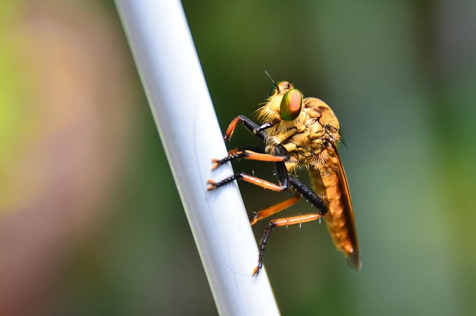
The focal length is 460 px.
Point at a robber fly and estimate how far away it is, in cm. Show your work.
Location: (295, 149)
Edges: (266, 72), (356, 269)
Size in the image = sqrt((356 - 266)^2 + (269 - 72)^2) = 217 px
Physical size: about 2.1 cm
Depth = focal length * physical size / size in the image = 460 * 2.1 / 217 = 4.5 cm
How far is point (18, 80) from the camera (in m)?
0.06
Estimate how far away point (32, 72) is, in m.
0.06
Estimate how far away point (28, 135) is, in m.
0.07
